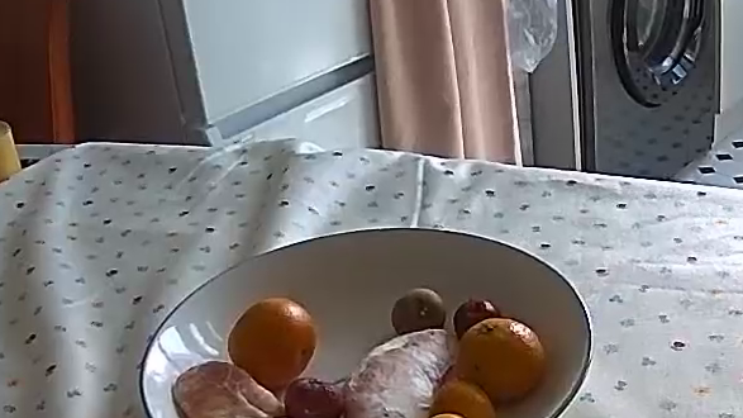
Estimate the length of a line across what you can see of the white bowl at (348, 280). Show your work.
Physical size ≈ 20.3 cm
Edges: (142, 369), (586, 369)
Size in the image = 586 - 142 = 444 px
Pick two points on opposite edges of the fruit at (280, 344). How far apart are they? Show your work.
Physical size ≈ 3.9 cm
Edges: (242, 315), (307, 364)
Size in the image = √((307 - 242)² + (364 - 315)²) = 81 px
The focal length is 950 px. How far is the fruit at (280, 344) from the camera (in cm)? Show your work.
Depth = focal length · physical size / size in the image = 950 · 3.9 / 81 = 45.7 cm
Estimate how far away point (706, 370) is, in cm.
42.4
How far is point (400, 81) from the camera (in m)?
1.448
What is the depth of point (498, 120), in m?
1.552
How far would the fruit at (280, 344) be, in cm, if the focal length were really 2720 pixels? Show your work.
Depth = focal length · physical size / size in the image = 2720 · 3.9 / 81 = 131.0 cm
